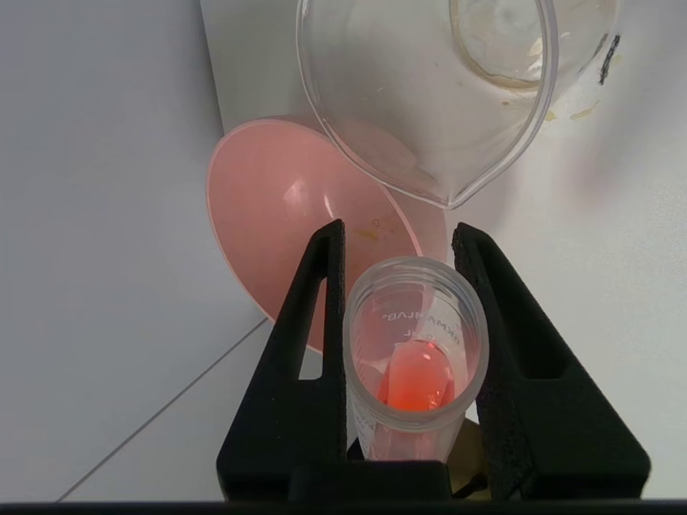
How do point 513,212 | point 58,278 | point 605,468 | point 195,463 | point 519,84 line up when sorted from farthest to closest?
point 195,463, point 58,278, point 513,212, point 519,84, point 605,468

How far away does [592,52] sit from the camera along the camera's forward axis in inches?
7.55

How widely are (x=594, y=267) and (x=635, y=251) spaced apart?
23mm

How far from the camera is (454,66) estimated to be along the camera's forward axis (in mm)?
228

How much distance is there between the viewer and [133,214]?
1.034ft

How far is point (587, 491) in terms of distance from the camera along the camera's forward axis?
0.06 metres

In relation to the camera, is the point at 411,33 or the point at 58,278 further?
the point at 58,278

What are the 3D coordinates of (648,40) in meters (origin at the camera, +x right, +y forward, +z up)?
(0.123, 0.179, 0.088)

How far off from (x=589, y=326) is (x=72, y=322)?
32.0 centimetres

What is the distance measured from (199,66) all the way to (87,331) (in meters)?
0.19

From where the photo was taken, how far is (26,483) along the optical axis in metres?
0.31

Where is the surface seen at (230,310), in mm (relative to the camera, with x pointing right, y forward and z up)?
(-103, 428, -49)

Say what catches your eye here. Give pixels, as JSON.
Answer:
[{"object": "beaker", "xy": [425, 107]}]

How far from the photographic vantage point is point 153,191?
322mm

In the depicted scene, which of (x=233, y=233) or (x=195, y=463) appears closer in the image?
(x=233, y=233)

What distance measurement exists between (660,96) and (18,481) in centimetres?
41.9

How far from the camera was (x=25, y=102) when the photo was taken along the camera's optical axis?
0.24 m

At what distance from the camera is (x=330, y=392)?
0.251 feet
